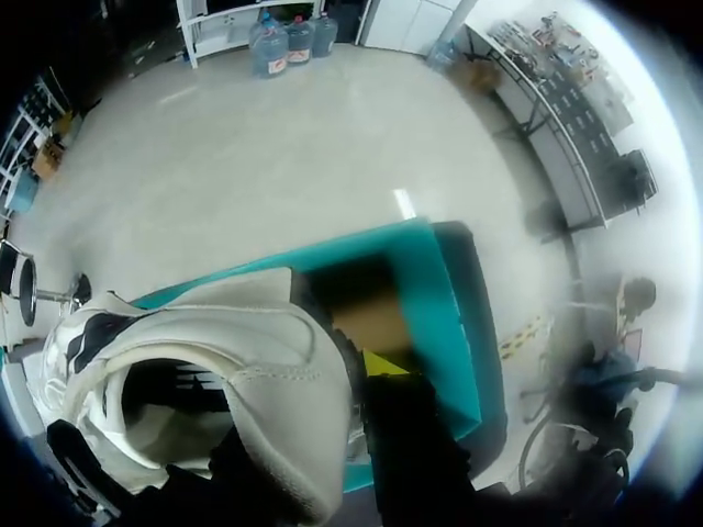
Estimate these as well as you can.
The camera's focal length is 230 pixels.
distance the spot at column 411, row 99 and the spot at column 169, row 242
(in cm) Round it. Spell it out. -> two hundred four centimetres
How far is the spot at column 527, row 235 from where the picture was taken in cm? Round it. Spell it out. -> one hundred fifty centimetres
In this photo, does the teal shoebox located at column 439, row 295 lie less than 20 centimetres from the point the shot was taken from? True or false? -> false
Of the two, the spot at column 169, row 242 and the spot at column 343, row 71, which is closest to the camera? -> the spot at column 169, row 242
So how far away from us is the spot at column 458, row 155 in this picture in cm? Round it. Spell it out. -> one hundred forty-nine centimetres
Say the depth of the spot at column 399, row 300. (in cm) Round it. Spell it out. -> thirty-seven centimetres
